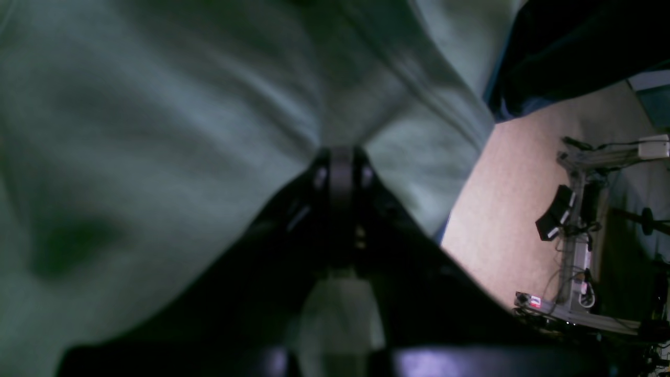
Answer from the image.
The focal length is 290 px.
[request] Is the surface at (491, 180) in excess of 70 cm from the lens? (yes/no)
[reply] Yes
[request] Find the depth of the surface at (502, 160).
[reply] Judging by eye, the surface at (502, 160) is 140 cm from the camera.
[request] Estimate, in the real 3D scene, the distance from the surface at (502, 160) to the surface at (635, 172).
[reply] The segment joining the surface at (502, 160) and the surface at (635, 172) has a length of 126 cm.
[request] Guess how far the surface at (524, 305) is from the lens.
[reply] Seen from the camera, the surface at (524, 305) lies at a depth of 135 cm.
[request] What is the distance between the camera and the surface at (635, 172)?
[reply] In this image, the depth of the surface at (635, 172) is roughly 186 cm.
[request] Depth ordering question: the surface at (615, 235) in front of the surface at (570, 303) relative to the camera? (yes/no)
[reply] No
